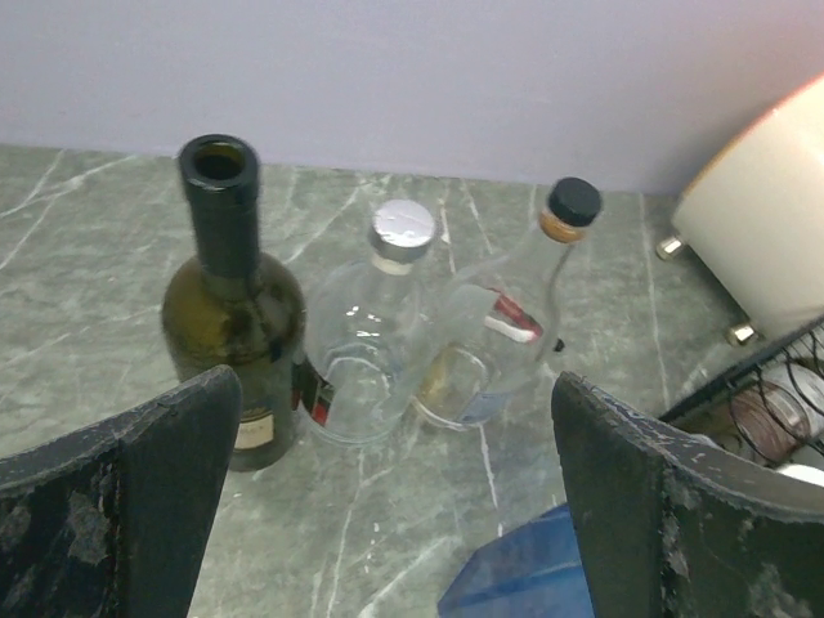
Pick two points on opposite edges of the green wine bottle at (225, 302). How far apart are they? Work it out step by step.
Real span ≈ 6.8 cm
Endpoints: (165, 297), (303, 309)
Apparent span = sqrt((303 - 165)^2 + (309 - 297)^2) = 139 px
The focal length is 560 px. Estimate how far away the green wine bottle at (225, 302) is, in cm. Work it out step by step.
Depth = focal length * real span / apparent span = 560 * 6.8 / 139 = 27.4 cm
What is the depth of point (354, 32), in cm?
49.5
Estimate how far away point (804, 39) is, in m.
0.550
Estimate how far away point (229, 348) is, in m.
0.276
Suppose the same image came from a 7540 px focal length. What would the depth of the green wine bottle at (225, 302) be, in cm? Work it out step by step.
Depth = focal length * real span / apparent span = 7540 * 6.8 / 139 = 368.9 cm
